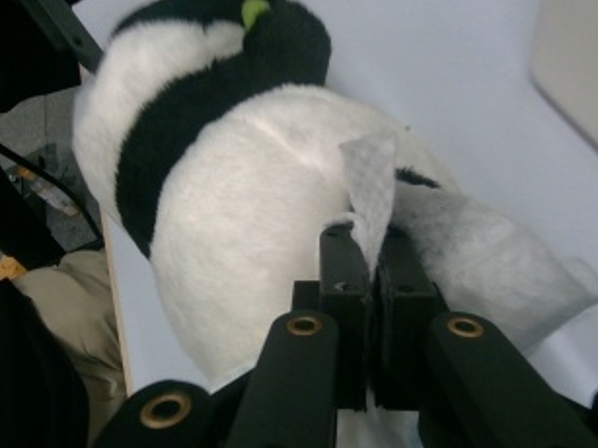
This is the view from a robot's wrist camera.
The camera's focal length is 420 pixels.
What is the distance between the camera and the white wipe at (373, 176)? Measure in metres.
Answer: 0.099
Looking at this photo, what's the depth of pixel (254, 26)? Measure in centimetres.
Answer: 17.5
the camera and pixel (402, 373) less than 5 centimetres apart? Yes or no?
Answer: no
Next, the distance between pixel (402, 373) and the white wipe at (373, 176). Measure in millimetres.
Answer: 44
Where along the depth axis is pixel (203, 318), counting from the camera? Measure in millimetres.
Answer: 122
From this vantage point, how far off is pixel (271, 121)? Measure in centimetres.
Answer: 14.4
